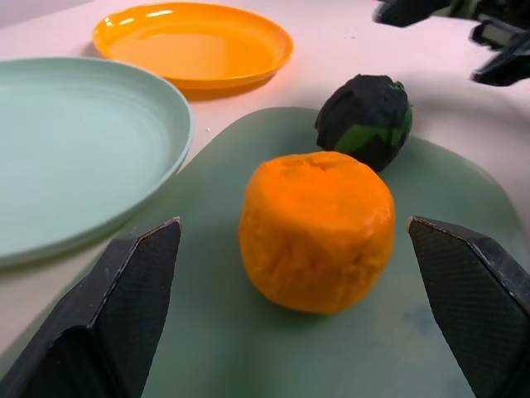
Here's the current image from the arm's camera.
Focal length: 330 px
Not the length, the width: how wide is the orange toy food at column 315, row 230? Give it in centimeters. About 6.1 centimeters, judging by the image.
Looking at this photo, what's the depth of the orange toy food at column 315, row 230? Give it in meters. 0.112 meters.
